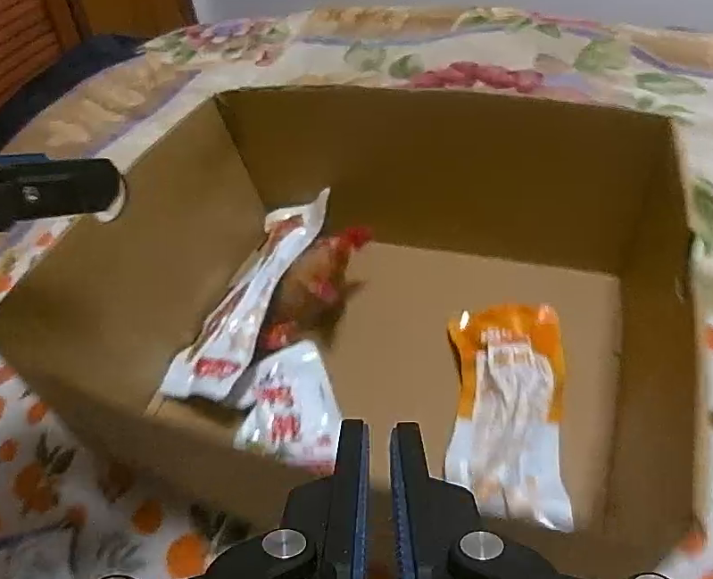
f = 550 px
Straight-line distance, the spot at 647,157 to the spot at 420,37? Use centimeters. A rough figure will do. It's about 59 cm.
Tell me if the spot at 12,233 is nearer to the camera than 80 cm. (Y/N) Y
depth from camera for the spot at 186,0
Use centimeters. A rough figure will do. I'd estimate 173 cm.
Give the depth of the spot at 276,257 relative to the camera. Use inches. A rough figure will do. 14 in or so.
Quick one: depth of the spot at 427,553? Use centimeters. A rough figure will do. Approximately 8 cm.
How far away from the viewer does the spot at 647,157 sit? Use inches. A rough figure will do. Roughly 11 in from the viewpoint.
